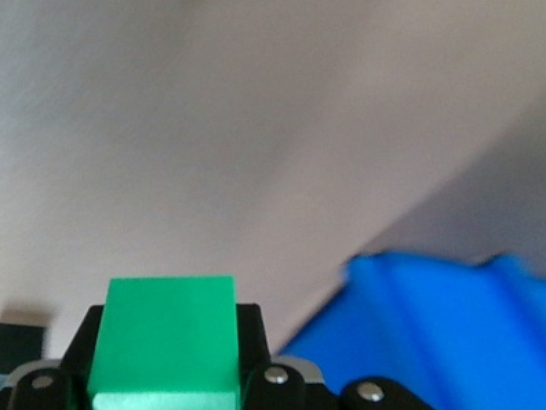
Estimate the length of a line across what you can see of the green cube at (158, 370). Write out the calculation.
Actual size ≈ 3.3 cm
Edges: (91, 370), (237, 370)
Size in the image = 237 - 91 = 146 px
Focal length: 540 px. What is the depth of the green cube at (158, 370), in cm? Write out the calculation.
Depth = focal length × actual size / size in the image = 540 × 3.3 / 146 = 12.2 cm
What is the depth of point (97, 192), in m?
0.285
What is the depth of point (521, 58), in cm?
27.0
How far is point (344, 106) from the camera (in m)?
0.272
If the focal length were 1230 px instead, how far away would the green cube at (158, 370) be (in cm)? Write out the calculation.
Depth = focal length × actual size / size in the image = 1230 × 3.3 / 146 = 27.8 cm
